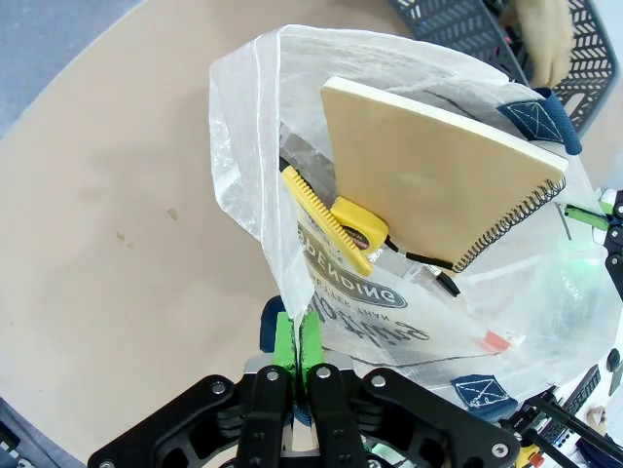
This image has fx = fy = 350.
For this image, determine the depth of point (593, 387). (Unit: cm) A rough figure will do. Roughly 85 centimeters.
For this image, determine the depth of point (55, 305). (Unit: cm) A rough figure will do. Roughly 31 centimeters.
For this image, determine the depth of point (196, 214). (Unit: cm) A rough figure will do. Roughly 33 centimeters.
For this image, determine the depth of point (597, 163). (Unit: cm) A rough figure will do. Roughly 49 centimeters.
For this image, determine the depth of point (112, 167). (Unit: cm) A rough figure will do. Roughly 30 centimeters.
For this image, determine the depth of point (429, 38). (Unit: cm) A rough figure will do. Roughly 34 centimeters.
